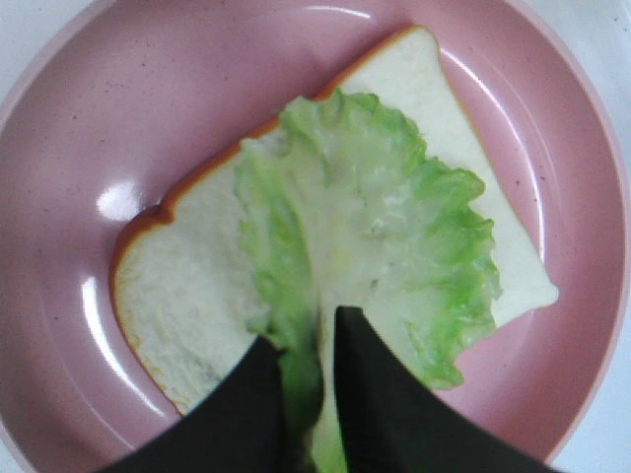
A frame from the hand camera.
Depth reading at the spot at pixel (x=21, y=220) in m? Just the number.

0.147

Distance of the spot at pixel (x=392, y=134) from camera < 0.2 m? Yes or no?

yes

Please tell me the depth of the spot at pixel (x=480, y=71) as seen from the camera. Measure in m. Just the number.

0.170

